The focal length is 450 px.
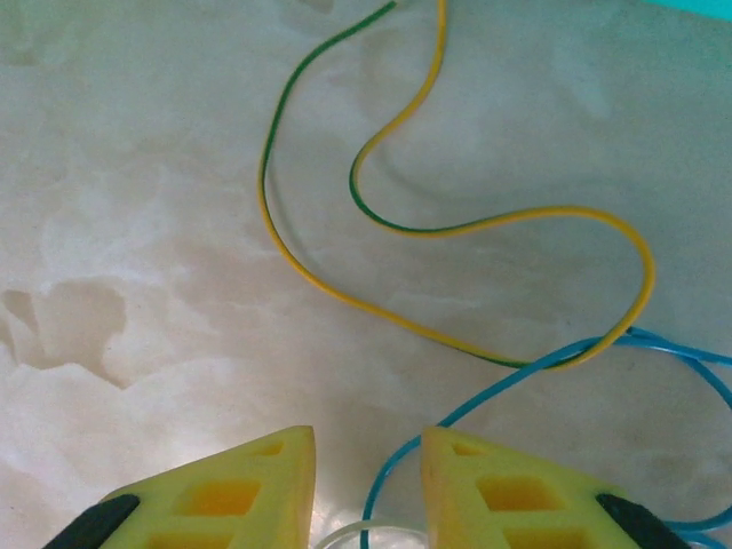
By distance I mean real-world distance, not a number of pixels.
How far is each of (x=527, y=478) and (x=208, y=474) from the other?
0.050 meters

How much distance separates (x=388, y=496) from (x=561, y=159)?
87 mm

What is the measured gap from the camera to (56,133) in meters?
0.124

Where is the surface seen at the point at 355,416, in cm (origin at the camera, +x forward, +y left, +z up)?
(10.8, 0.3, -3.3)

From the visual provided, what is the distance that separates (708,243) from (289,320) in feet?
0.311

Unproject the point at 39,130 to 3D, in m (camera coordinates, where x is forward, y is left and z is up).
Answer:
(0.125, 0.092, 0.042)

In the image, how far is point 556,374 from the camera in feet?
0.327

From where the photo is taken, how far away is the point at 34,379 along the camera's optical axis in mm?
124

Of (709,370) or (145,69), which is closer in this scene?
(709,370)

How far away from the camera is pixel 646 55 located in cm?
9.7

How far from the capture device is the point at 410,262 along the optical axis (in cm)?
10.6

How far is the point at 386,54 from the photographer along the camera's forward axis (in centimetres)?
10.8

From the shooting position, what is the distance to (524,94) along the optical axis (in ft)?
0.334

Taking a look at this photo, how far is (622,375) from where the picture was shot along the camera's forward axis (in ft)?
0.319

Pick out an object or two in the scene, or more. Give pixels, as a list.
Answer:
- blue wire (459, 412)
- yellow-and-green wire (458, 230)

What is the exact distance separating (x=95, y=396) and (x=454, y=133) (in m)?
0.116
